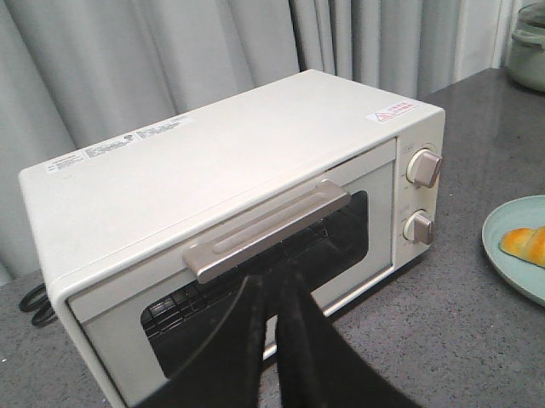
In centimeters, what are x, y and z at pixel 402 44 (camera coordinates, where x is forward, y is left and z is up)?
(84.4, -25.8, 28.5)

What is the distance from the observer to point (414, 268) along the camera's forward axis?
50.3 cm

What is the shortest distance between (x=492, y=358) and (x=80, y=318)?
0.36 meters

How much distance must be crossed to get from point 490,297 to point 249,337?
45.1cm

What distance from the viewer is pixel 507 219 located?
53.4cm

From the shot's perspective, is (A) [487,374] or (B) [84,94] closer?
(A) [487,374]

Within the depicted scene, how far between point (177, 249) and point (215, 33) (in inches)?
15.68

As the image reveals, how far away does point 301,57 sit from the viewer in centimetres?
73.8

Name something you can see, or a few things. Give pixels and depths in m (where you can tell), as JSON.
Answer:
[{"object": "pale green pot", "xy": [530, 54], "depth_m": 0.816}, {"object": "black cord", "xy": [34, 305]}]

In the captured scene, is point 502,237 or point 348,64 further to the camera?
point 348,64

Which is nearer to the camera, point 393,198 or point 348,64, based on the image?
point 393,198

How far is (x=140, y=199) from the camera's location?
0.33 m

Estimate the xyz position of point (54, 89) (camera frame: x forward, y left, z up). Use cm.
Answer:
(54.1, 27.8, 12.4)

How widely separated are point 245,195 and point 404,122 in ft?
0.55

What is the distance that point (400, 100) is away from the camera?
420mm

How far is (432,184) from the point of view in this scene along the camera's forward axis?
400 millimetres

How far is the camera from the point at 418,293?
1.540 ft

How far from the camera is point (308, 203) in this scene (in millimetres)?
318
